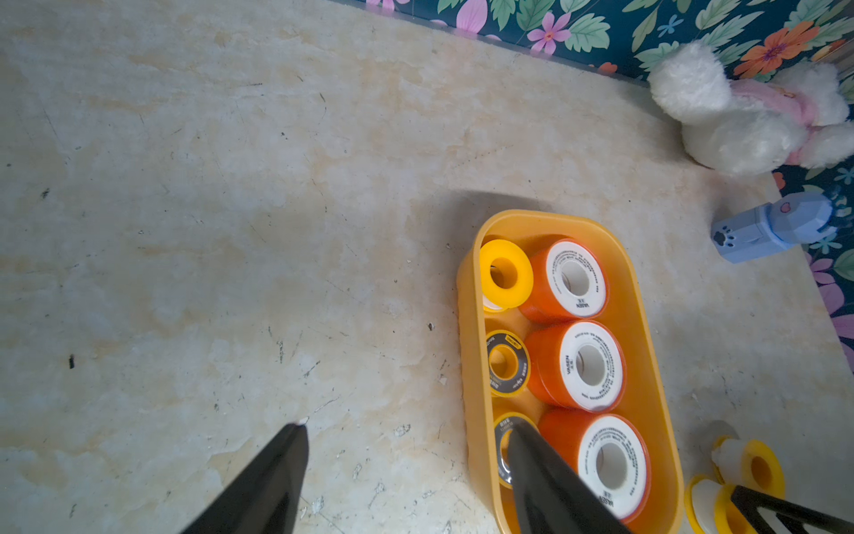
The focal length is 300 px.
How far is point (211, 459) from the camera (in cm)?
21.1
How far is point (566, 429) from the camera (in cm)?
24.1
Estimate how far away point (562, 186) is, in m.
0.374
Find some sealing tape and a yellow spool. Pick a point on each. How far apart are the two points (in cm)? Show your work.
Sealing tape: pixel (570, 292), depth ≈ 26.6 cm
Yellow spool: pixel (505, 264), depth ≈ 27.1 cm
Offset across the image ≈ 6.2 cm
Depth offset = 27.1 - 26.6 = 0.5 cm
Total distance = sqrt(offset across the image^2 + depth offset^2) = sqrt(6.2^2 + 0.5^2) = 6.2 cm
